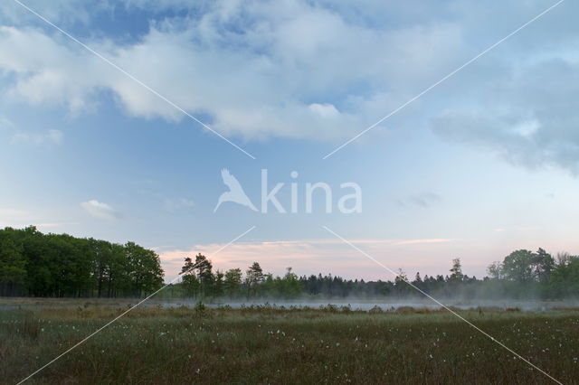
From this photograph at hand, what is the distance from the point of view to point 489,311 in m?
36.8

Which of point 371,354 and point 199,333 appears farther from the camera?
point 199,333

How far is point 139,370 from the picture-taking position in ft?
28.0

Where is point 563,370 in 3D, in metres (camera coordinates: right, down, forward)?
(5.65, 3.69, 8.55)

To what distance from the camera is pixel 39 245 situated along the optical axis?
77938 millimetres

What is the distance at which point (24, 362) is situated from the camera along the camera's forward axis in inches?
353

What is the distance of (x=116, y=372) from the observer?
8.45m

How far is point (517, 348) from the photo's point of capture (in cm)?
1126

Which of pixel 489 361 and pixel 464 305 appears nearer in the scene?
pixel 489 361

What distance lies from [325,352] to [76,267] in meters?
81.9

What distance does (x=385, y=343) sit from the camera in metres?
11.7

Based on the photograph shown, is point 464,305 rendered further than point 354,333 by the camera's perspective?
Yes

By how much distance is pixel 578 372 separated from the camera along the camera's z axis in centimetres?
848

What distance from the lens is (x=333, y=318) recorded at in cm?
2173

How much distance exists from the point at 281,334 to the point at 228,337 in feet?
5.88

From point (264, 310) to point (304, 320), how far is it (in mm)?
12152

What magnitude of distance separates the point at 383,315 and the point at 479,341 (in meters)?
13.8

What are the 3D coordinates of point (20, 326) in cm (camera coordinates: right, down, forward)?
(-827, 413, 1274)

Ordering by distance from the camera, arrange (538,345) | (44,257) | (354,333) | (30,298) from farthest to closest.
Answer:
(44,257)
(30,298)
(354,333)
(538,345)

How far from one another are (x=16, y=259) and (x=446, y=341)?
76.7m

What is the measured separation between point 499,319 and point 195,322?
50.1 feet

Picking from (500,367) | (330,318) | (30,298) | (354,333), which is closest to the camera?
(500,367)

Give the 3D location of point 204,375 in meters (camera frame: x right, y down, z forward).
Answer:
(-1.71, 3.67, 8.30)
